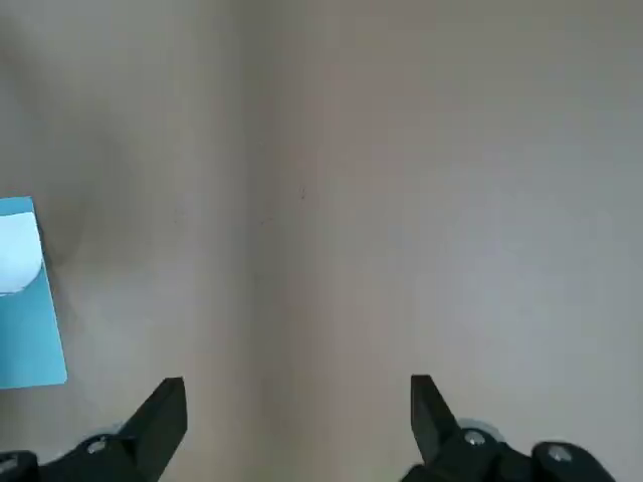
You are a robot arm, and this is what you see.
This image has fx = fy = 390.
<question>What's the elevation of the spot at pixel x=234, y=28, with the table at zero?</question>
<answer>approximately 0.0 cm</answer>
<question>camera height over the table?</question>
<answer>approximately 59.7 cm</answer>
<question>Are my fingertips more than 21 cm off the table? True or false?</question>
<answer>true</answer>
